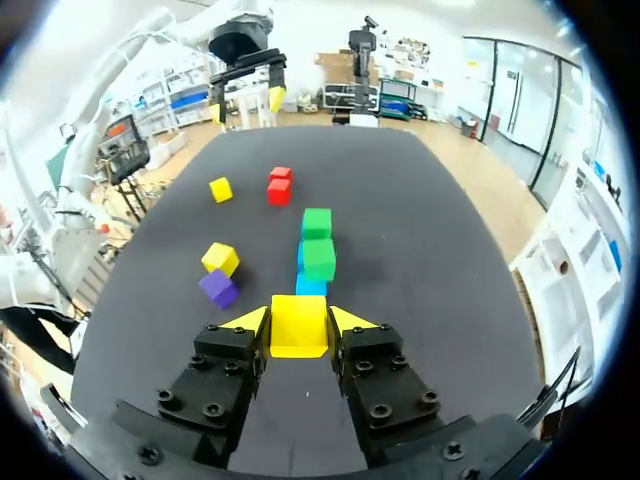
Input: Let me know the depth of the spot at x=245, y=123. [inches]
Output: 106.9
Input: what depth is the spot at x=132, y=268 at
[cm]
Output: 25.6
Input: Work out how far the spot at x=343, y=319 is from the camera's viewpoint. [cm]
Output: 8.9
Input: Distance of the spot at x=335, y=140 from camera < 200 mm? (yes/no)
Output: no
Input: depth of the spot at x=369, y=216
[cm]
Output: 31.8
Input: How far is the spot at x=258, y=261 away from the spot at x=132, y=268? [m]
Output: 0.224
